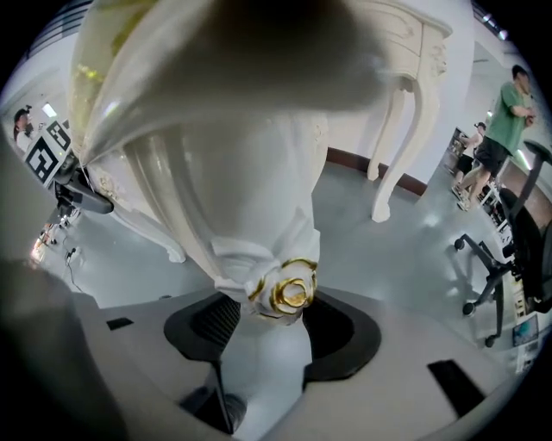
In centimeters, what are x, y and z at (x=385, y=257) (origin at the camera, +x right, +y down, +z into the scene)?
(40.1, 13.0, 38.4)

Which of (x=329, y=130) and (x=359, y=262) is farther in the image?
(x=329, y=130)

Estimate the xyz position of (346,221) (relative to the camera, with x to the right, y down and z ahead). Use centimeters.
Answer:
(29.1, -0.1, 49.3)

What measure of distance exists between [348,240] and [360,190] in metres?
0.35

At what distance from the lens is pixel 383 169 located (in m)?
0.66

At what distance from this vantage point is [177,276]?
0.35 m

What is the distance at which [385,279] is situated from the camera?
337 mm

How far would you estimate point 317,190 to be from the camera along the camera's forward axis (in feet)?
2.02

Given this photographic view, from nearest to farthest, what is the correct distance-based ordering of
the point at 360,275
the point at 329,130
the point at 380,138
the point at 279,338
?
1. the point at 279,338
2. the point at 360,275
3. the point at 380,138
4. the point at 329,130

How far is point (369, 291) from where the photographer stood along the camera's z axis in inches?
12.73

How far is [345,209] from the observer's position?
0.54m

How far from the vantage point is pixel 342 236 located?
17.80 inches

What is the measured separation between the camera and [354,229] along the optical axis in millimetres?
468

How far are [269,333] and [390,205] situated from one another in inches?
30.30

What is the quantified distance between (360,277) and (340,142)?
0.78m

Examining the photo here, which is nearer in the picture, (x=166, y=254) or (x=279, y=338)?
(x=279, y=338)

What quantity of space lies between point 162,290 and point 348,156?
1140mm
